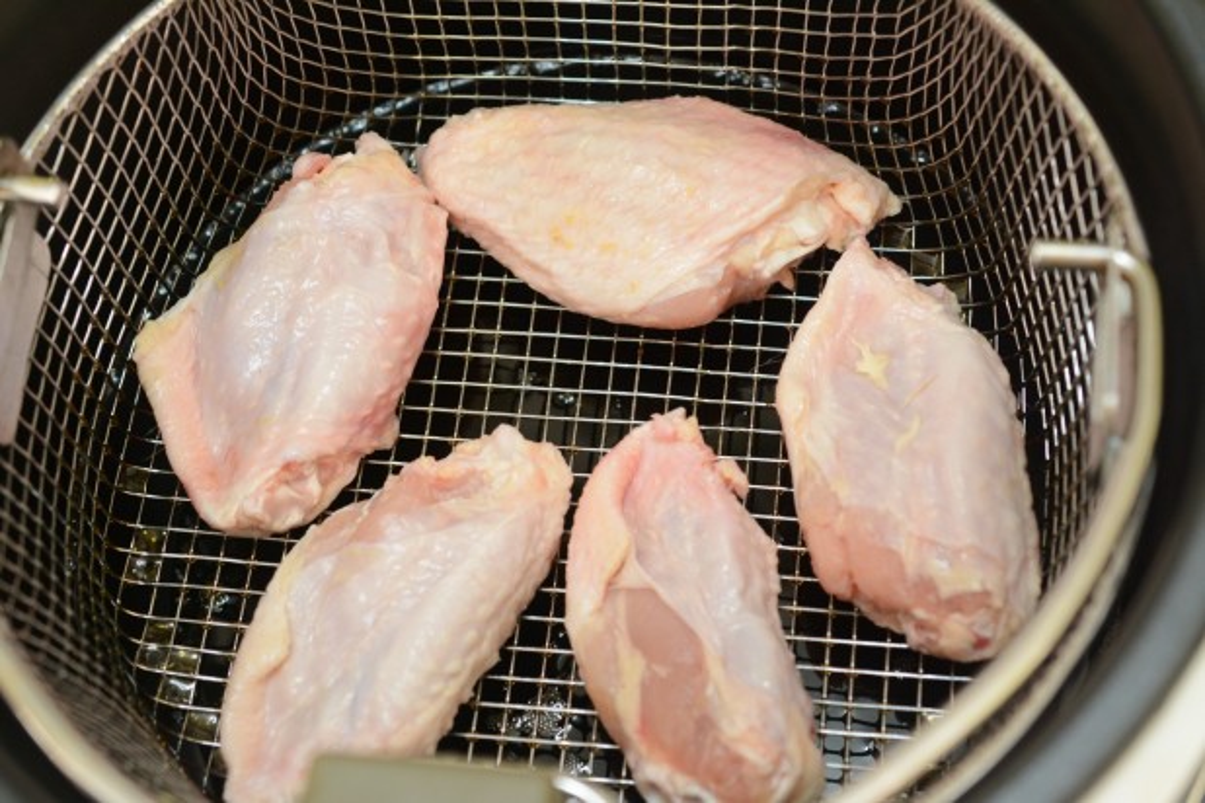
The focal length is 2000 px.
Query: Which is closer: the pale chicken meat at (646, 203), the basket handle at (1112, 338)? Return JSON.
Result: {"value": "basket handle"}
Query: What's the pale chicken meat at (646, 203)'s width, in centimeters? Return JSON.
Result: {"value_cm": 4.7}
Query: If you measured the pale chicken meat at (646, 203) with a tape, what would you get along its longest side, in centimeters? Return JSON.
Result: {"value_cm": 9.9}
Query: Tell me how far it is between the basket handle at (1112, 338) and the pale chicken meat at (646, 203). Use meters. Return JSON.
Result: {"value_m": 0.115}
